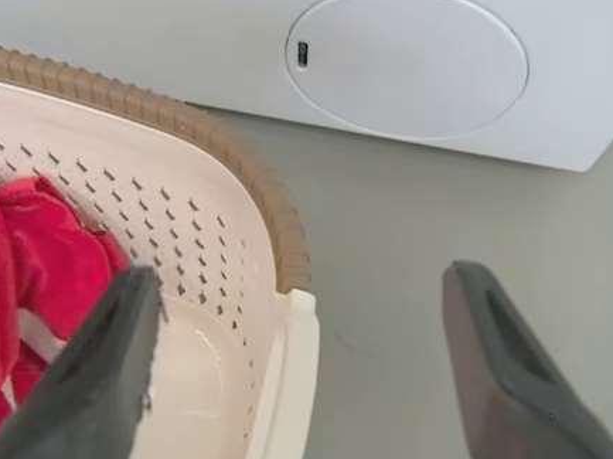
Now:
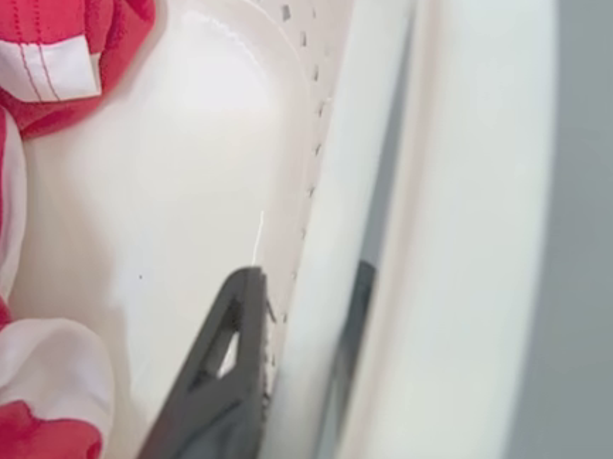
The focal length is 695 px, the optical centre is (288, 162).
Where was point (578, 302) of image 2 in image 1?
out of view
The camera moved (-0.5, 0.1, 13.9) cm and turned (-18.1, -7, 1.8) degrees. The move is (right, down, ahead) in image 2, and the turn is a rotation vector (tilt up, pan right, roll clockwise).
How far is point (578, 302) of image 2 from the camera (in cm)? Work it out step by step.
Match in image 1: out of view, so can't triangulate
Depth by eye: about 17.7 cm
